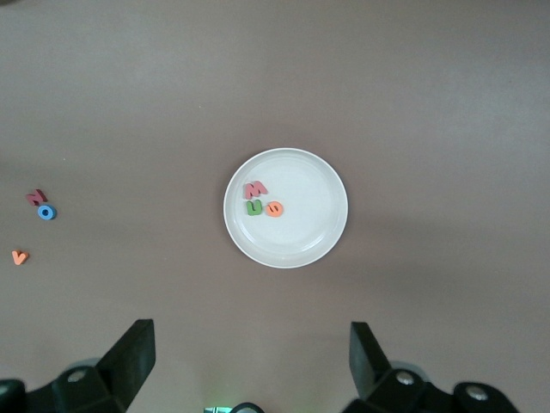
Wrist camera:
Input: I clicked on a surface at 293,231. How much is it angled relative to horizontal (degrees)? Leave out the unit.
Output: 1
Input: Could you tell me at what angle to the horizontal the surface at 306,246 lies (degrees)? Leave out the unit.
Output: 23
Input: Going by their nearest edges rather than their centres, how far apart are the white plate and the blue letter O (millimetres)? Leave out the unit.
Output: 288
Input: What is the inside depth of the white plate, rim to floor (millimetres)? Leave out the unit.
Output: 19
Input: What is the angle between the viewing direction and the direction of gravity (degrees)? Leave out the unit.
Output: 13
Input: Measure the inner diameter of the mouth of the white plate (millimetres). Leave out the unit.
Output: 187
